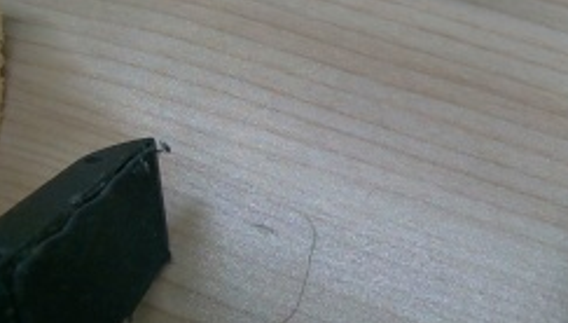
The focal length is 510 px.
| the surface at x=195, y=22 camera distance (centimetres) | 12.3 |
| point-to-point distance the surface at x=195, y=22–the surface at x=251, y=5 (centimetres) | 1.4 |
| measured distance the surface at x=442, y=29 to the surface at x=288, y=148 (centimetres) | 4.6 |
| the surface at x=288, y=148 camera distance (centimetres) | 10.7 |
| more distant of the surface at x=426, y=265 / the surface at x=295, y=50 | surface at x=295, y=50 |
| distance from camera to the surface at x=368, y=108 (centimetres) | 10.8 |
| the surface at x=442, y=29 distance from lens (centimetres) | 11.2 |
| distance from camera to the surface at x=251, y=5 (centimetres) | 12.3 |
